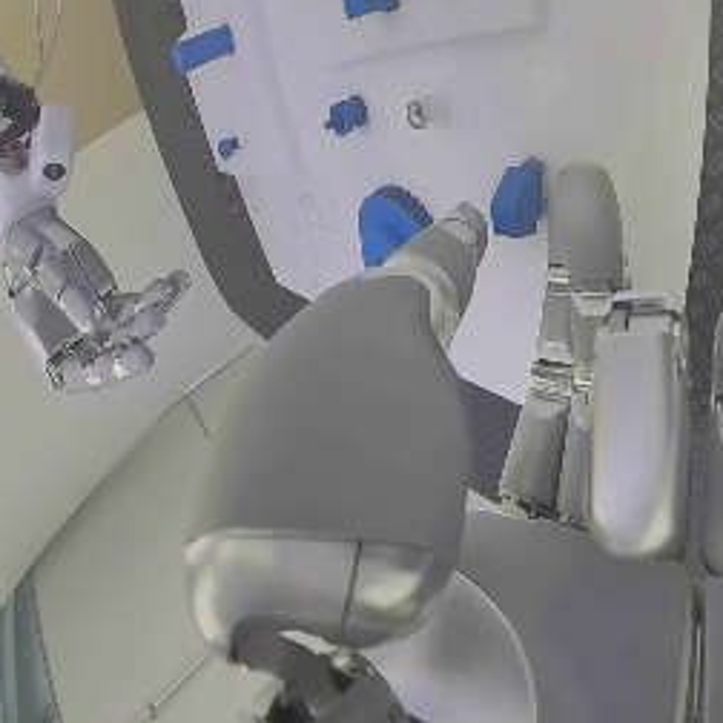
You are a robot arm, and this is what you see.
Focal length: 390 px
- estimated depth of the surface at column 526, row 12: 8.6 centimeters
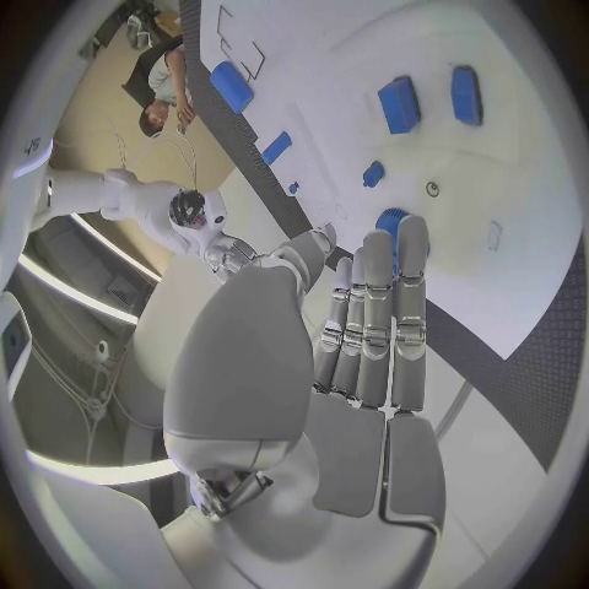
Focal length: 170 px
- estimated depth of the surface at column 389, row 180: 11.6 centimeters
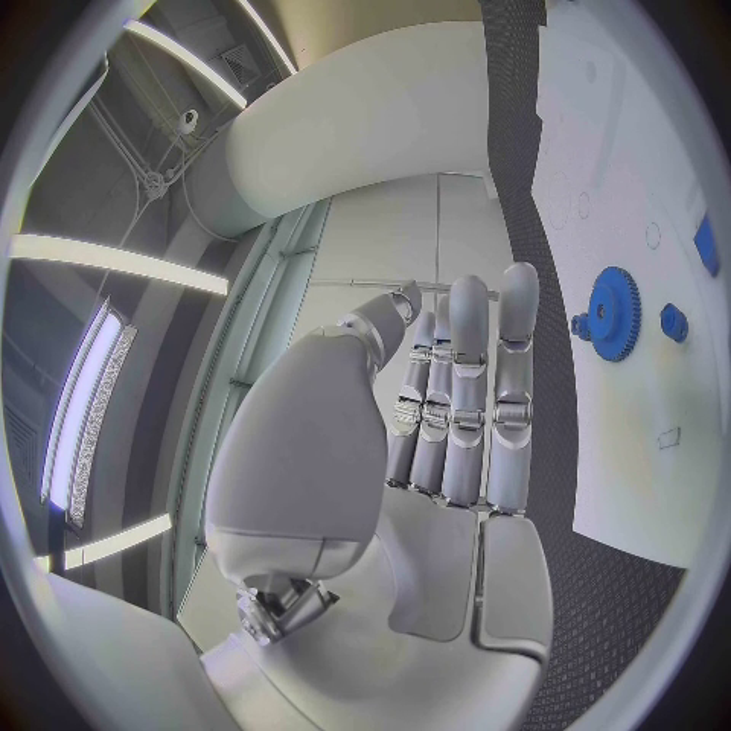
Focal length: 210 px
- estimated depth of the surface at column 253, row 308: 169.4 centimeters
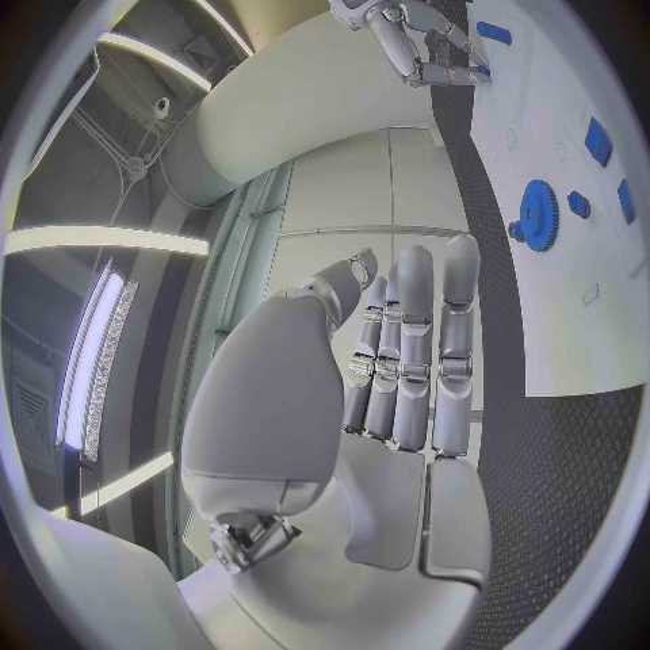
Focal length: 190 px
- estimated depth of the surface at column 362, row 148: 113.0 centimeters
